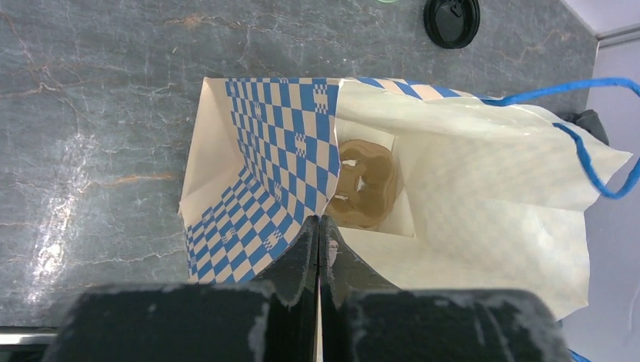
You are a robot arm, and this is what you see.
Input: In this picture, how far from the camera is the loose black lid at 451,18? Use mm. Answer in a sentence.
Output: From the viewpoint of this photo, the loose black lid at 451,18 is 508 mm away.
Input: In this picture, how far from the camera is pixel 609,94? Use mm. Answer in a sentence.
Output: From the viewpoint of this photo, pixel 609,94 is 758 mm away.
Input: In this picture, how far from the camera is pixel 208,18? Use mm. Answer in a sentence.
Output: From the viewpoint of this photo, pixel 208,18 is 363 mm away.
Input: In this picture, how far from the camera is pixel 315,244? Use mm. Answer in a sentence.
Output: From the viewpoint of this photo, pixel 315,244 is 110 mm away.
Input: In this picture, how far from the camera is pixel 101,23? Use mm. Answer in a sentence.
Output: From the viewpoint of this photo, pixel 101,23 is 318 mm away.
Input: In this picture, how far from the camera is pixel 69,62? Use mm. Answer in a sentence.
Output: From the viewpoint of this photo, pixel 69,62 is 309 mm away.
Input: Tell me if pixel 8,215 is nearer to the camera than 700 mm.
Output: yes
